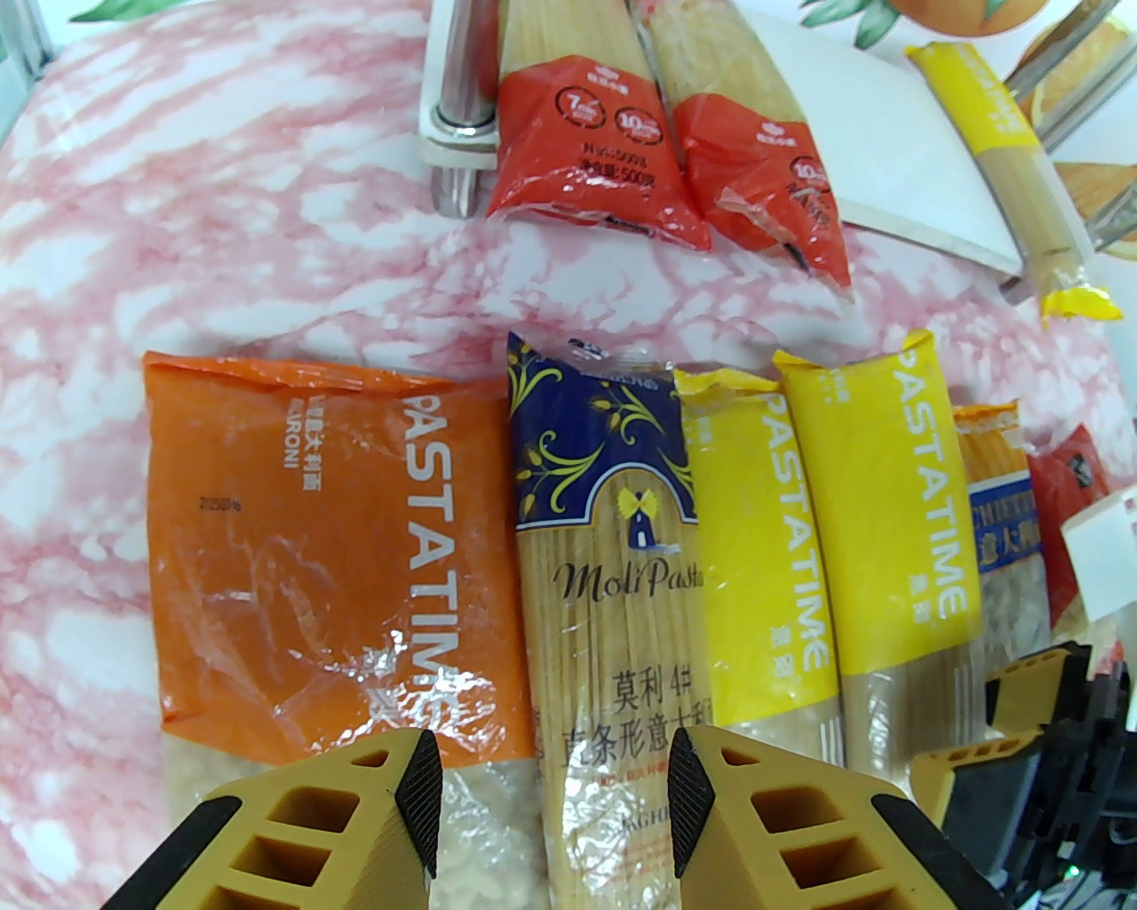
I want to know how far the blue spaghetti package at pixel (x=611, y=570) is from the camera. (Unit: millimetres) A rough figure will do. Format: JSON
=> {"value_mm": 202}
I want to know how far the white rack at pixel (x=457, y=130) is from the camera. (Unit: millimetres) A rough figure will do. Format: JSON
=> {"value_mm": 216}
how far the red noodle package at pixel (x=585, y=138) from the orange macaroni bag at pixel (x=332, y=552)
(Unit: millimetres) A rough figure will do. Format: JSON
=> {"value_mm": 164}
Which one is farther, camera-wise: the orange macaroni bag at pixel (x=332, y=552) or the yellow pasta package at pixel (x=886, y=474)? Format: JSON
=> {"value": "yellow pasta package"}
